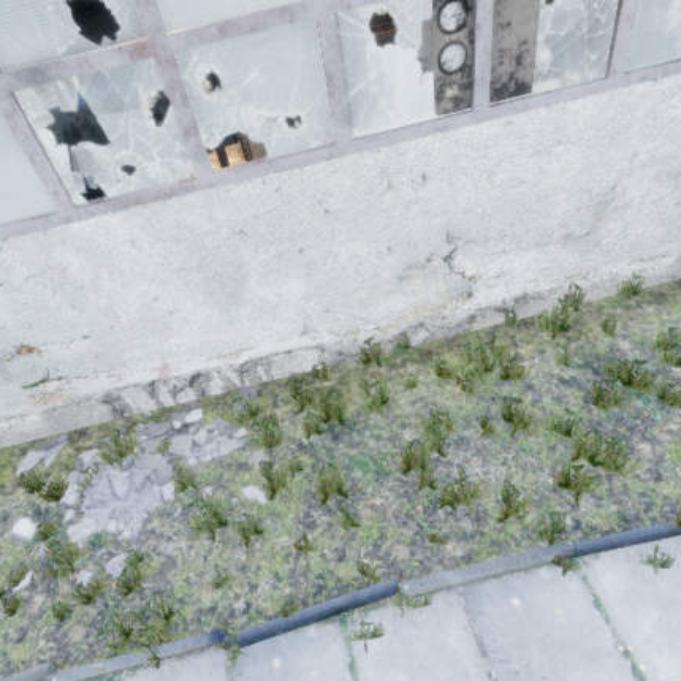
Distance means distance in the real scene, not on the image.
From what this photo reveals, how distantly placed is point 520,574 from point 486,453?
45.6 inches

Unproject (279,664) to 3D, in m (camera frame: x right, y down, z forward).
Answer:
(-0.51, 2.60, 4.28)

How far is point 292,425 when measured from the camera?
592 centimetres

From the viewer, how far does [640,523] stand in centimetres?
468

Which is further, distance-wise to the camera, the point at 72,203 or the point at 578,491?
the point at 578,491

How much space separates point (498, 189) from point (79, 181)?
26.3ft

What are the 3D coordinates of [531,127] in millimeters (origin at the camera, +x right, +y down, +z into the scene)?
(1811, -2049, 4808)

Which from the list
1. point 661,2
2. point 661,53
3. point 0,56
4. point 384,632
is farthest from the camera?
point 0,56

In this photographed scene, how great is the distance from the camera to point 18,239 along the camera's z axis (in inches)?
177

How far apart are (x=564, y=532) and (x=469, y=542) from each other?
822mm

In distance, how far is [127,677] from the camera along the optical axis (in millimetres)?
4351

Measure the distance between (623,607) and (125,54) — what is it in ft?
19.1

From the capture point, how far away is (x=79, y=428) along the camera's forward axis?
6336 millimetres

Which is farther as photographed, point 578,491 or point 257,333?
point 257,333

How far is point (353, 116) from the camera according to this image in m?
12.0

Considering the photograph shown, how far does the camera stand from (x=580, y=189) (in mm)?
5413

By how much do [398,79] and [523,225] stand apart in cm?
970

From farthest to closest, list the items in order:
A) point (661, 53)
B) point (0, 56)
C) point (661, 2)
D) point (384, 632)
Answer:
point (0, 56) > point (661, 53) > point (661, 2) > point (384, 632)

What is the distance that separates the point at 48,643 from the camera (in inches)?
182

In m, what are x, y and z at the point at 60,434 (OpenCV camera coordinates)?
(-3.54, 1.17, 6.31)

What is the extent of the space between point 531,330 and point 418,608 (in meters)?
3.53

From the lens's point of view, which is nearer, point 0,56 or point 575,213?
point 575,213

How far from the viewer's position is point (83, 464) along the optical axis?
5.73 m
